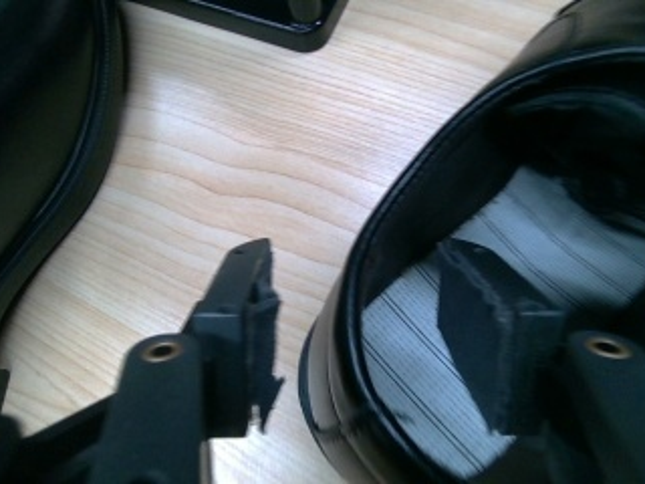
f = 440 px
Quick check: how far is the spot at pixel (101, 212) from the spot at pixel (400, 25)? I need it in cm. Digits only. 16.4
I'd like the distance from the camera to the spot at pixel (244, 117). I need it in cm. Digits only. 20.3
For my depth test, please say which of the spot at pixel (101, 212) and the spot at pixel (212, 378) is the farther object. spot at pixel (101, 212)
Find the distance between the spot at pixel (79, 426) and the camera. I need it in cm. Digits only. 6.2
Camera-to-spot at pixel (256, 113) range? I need it in cm. Digits only. 20.3
